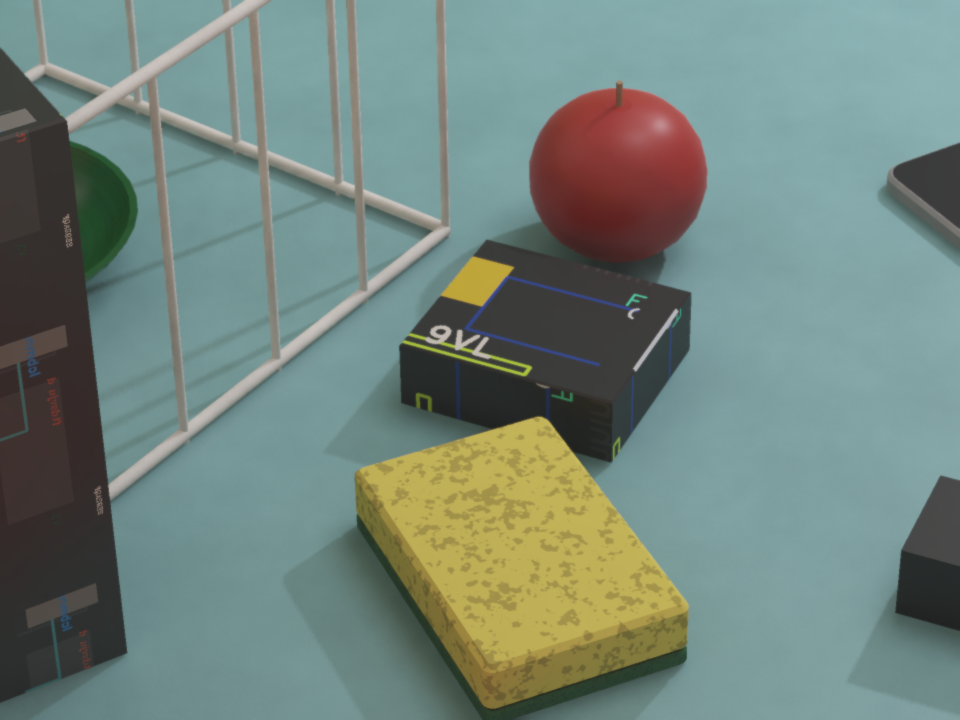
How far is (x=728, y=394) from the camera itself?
1094mm

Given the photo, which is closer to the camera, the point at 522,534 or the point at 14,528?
the point at 14,528

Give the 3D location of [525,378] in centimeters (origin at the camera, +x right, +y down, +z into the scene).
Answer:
(1.6, 0.7, 105.8)

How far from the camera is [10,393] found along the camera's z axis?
0.903 meters

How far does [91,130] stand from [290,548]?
28.4cm

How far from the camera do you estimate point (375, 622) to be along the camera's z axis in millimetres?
998

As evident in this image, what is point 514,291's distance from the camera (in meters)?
1.100

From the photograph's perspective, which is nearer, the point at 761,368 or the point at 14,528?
the point at 14,528

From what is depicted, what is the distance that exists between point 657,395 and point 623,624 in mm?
153

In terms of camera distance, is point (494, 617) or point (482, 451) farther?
point (482, 451)

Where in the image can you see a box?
(546, 347)

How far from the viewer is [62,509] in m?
0.938

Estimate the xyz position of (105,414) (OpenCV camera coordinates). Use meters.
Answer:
(-0.136, 0.020, 1.090)

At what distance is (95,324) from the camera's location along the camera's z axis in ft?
3.720

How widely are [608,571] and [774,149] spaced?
30.1 centimetres

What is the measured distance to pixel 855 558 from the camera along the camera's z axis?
1.021 metres

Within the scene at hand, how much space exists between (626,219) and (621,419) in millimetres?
98

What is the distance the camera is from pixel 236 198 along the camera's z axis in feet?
3.940
